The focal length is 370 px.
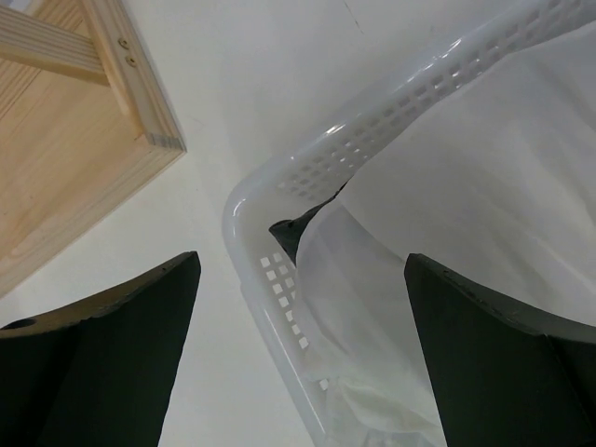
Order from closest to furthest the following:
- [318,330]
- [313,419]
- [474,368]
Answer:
[474,368]
[318,330]
[313,419]

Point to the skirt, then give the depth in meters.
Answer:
(438, 233), 0.169 meters

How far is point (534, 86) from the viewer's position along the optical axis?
0.496ft

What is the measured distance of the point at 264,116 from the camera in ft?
1.166

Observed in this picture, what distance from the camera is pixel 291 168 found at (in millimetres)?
232

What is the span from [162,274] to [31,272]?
1.908 ft

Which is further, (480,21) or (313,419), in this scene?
(313,419)

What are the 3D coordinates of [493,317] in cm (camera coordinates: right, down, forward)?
(4.2, 2.0, 7.9)

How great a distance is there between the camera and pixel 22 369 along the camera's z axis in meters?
0.056

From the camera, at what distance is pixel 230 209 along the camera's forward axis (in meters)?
0.250

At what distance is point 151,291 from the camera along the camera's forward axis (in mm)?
98

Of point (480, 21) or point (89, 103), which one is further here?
point (89, 103)

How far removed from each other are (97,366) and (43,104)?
56.0 centimetres

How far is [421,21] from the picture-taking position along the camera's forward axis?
0.937 ft

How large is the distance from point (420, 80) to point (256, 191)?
0.122 meters

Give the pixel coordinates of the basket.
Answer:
[278,177]

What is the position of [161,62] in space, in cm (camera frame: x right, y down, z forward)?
(-15.6, -18.0, 40.0)

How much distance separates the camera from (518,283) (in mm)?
157

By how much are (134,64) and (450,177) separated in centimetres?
35.5
